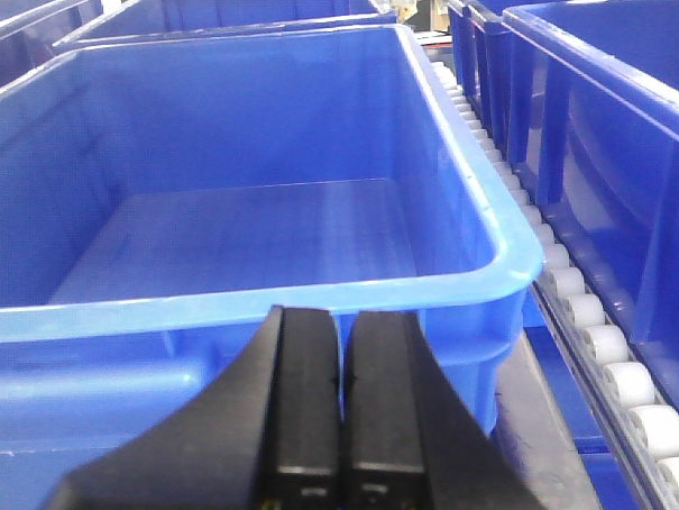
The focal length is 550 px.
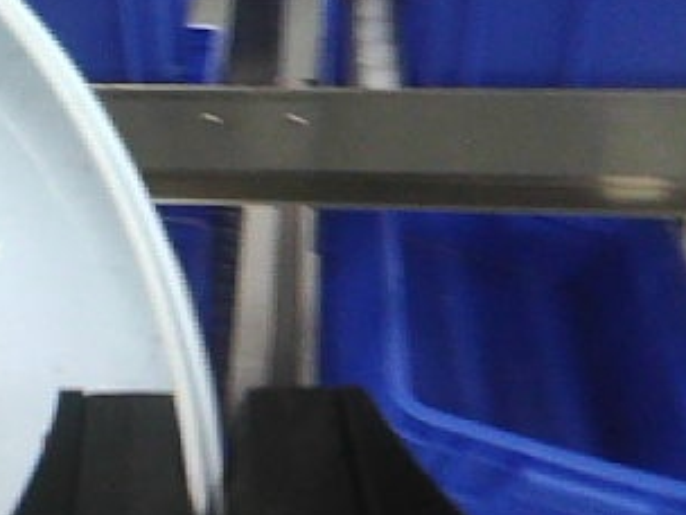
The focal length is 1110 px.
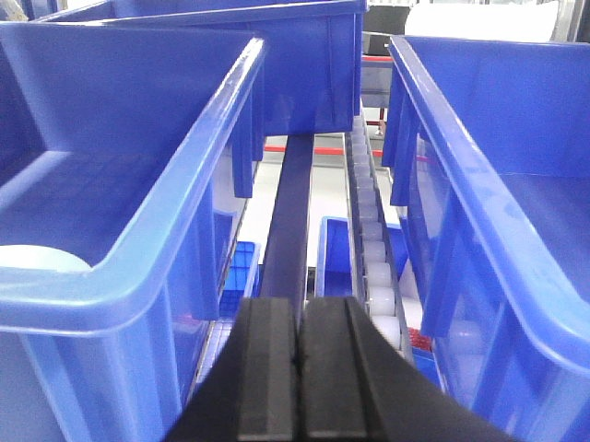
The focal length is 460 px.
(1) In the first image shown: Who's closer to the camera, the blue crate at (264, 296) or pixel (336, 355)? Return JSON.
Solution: {"estimate": "pixel (336, 355)"}
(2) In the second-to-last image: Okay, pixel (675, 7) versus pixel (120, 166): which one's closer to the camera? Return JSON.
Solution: {"estimate": "pixel (120, 166)"}
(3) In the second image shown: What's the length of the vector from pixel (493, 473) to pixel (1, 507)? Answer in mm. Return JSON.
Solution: {"estimate_mm": 845}
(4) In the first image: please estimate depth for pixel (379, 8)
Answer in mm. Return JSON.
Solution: {"estimate_mm": 577}
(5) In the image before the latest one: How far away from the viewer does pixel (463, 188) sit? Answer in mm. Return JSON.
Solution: {"estimate_mm": 796}
